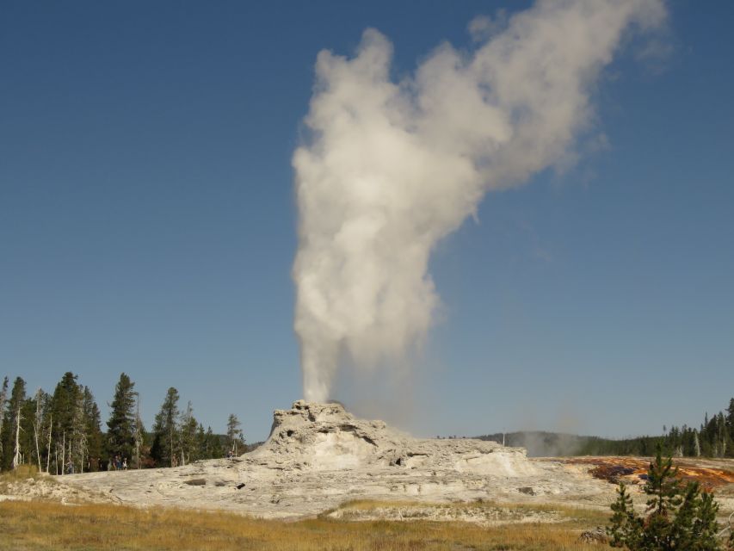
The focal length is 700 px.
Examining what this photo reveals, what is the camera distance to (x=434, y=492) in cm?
4619

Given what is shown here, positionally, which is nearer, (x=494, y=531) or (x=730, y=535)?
(x=730, y=535)

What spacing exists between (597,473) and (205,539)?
131 ft

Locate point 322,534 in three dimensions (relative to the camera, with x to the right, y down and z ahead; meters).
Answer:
(-1.92, 11.12, 30.31)

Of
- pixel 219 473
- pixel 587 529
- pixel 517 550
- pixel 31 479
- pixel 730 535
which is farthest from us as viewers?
pixel 219 473

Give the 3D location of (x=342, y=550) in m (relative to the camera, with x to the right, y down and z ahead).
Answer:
(-0.85, 9.67, 24.78)

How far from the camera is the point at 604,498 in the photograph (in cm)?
4650

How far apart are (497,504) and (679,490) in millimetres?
27076

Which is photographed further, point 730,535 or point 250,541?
point 250,541

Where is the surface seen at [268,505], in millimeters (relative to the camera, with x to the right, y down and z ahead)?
(-6112, 14217, 43531)

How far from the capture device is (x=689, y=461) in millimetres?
71812

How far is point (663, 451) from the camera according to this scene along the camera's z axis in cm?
1600

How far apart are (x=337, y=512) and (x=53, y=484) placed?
57.4ft

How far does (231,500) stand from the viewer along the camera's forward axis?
149 ft

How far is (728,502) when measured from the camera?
4322 centimetres

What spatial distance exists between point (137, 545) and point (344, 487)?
22.9m

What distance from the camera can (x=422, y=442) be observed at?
193 feet

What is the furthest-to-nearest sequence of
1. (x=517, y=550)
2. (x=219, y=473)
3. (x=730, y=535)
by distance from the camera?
(x=219, y=473), (x=517, y=550), (x=730, y=535)

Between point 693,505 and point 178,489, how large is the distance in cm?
4028

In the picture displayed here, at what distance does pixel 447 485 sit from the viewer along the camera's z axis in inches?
1855

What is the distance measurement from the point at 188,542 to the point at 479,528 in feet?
44.3

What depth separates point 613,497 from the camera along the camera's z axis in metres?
46.7

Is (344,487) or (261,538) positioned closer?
(261,538)
